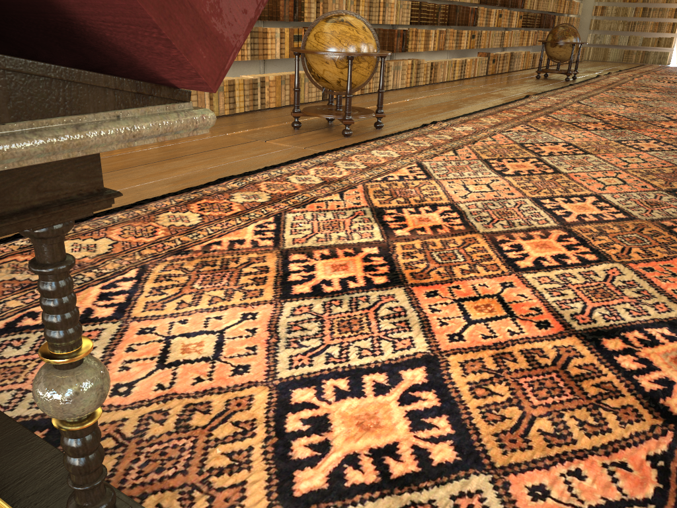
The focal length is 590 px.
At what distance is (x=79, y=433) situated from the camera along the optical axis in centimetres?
130

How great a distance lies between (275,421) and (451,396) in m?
0.69

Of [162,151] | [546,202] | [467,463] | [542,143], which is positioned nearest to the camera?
[467,463]

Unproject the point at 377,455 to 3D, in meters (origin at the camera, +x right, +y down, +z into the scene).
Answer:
(0.13, 0.63, 1.95)

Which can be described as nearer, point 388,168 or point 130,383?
point 130,383

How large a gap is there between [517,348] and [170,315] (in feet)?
5.30

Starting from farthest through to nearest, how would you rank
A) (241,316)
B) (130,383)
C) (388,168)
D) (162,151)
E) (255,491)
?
(162,151) > (388,168) > (241,316) > (130,383) > (255,491)

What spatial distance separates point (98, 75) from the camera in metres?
0.94

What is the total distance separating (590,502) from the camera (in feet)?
5.87

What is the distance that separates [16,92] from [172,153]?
543 cm

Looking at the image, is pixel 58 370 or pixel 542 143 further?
pixel 542 143

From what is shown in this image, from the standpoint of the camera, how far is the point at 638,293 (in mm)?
3225

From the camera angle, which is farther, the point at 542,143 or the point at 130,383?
the point at 542,143

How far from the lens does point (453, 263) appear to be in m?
3.52

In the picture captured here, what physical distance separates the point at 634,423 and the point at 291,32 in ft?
29.1

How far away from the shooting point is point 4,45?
4.14 ft

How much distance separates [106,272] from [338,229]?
152 centimetres

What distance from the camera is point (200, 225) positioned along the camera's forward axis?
3965 millimetres

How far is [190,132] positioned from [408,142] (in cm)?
604

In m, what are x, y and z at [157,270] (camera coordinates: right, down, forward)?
(-1.01, 0.02, 3.27)

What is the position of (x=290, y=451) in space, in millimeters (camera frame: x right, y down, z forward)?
(-159, 617, 1947)

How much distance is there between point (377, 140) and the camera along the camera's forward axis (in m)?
6.95

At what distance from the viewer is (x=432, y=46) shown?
14.0 m
